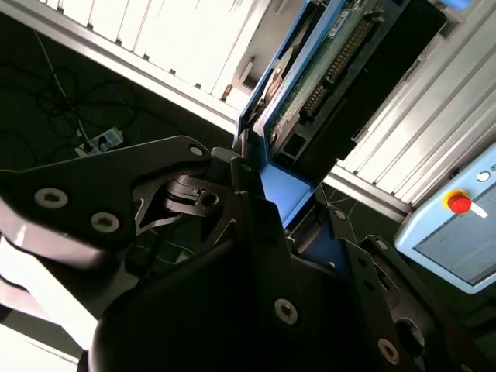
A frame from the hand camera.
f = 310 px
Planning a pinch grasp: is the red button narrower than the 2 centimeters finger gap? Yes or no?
No
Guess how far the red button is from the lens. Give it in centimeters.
45.2
